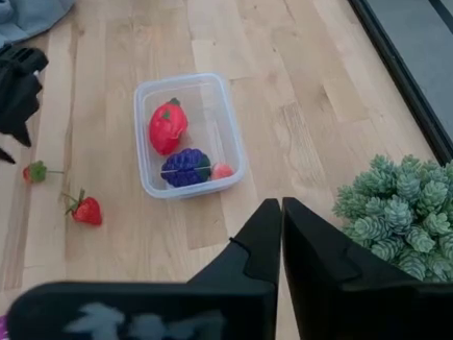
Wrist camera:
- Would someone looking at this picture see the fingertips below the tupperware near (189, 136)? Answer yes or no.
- yes
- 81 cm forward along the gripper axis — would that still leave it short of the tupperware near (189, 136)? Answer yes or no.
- no
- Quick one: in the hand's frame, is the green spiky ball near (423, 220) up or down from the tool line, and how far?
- 10.1 cm down
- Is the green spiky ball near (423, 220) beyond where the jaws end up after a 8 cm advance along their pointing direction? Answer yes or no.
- yes
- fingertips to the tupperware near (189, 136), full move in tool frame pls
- 9.0 cm left, 8.6 cm down and 35.3 cm forward
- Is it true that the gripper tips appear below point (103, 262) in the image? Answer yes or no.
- no
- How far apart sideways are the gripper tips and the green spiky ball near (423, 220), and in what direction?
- 14.4 cm right
